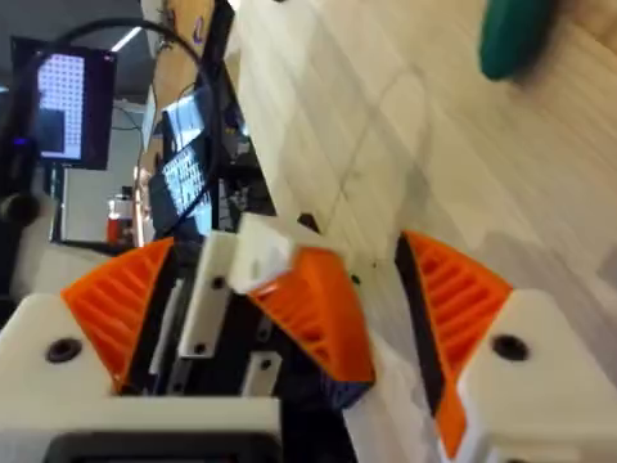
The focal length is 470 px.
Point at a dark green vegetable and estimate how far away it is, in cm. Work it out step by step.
Position in the image: (517, 31)
Edges: (480, 40), (546, 40)
Size in the image = 546 − 480 = 66 px
Real size ≈ 4.0 cm
Depth = focal length × real size ÷ size in the image = 470 × 4.0 ÷ 66 = 28.5 cm
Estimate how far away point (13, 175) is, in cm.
26.8
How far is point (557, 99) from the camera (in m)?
0.272
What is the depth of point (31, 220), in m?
0.272
